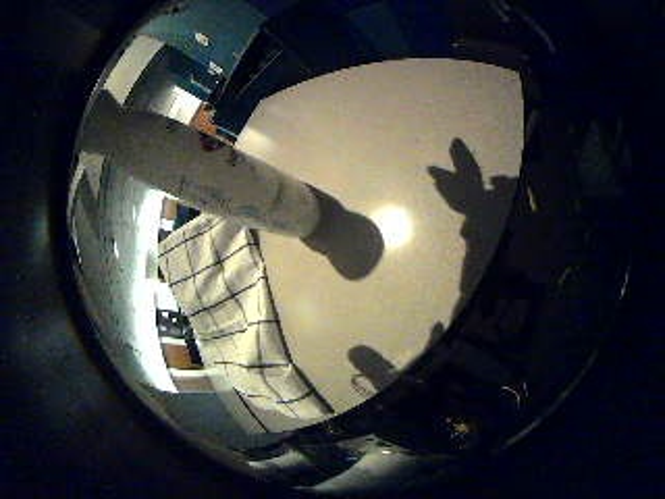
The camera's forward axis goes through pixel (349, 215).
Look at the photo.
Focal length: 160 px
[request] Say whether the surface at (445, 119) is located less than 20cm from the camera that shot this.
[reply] Yes
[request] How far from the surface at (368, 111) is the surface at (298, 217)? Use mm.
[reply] It comes to 140mm.
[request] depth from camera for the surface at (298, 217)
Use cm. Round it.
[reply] The depth is 13cm.
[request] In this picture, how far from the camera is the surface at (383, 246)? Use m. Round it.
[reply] The depth is 0.12m.
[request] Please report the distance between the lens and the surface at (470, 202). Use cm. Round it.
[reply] That's 9cm.
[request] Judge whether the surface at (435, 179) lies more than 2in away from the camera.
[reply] Yes
